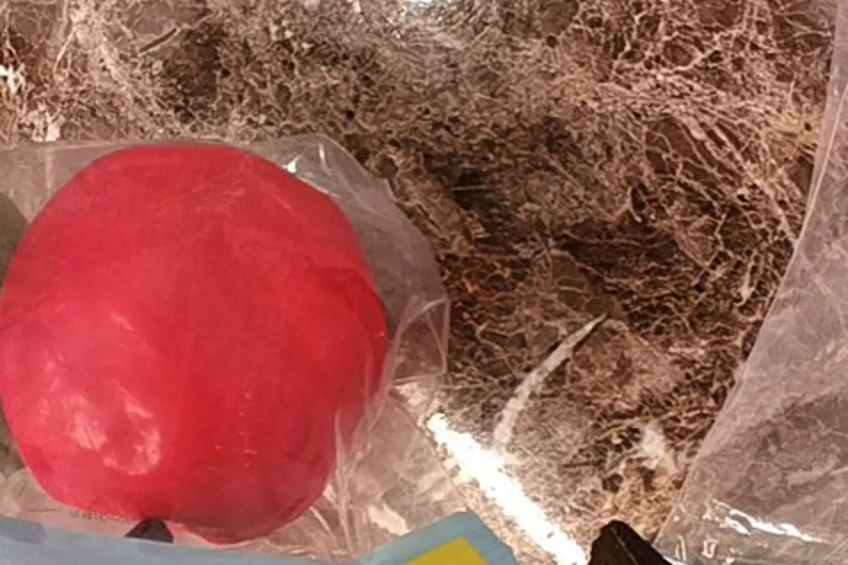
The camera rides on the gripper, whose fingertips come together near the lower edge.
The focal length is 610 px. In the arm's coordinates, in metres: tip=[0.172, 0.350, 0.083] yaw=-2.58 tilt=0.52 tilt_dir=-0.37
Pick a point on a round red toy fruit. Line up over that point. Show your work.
Round red toy fruit: at (155, 368)
Going straight down, the gripper lands at: (384, 558)
Error right in the picture ≈ -0.030 m
Error up in the picture ≈ 0.034 m
Picture right, in the arm's axes = (cos(yaw), sin(yaw)) = (cos(-2.58), sin(-2.58)) = (-0.846, -0.533)
Picture up, in the arm's axes = (-sin(yaw), cos(yaw)) = (0.533, -0.846)
Move = error right × picture right + error up × picture up = -0.030 × (-0.846, -0.533) + 0.034 × (0.533, -0.846) = (0.044, -0.013) m
Goal = tip + move = (0.172, 0.350) + (0.044, -0.013) = (0.216, 0.337) m
Distance to move = √(0.044² + (-0.013)²) = 0.046 m
Lined up to begin with (within 0.02 m)? 0.046 ≥ 0.02, so no
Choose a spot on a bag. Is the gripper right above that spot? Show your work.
Bag: at (822, 505)
Going straight down, the gripper lands at: (384, 558)
Error right in the picture ≈ 0.103 m
Error up in the picture ≈ -0.020 m, after correcting for the viewing angle (in raw pixels, the point is above the landing spot)
Picture right, in the arm's axes = (cos(yaw), sin(yaw)) = (cos(-2.58), sin(-2.58)) = (-0.846, -0.533)
Picture up, in the arm's axes = (-sin(yaw), cos(yaw)) = (0.533, -0.846)
Move = error right × picture right + error up × picture up = 0.103 × (-0.846, -0.533) + (-0.020) × (0.533, -0.846) = (-0.098, -0.038) m
Goal = tip + move = (0.172, 0.350) + (-0.098, -0.038) = (0.074, 0.312) m
Distance to move = √((-0.098)² + (-0.038)²) = 0.105 m
Lined up (within 0.02 m)? 0.105 ≥ 0.02, so no
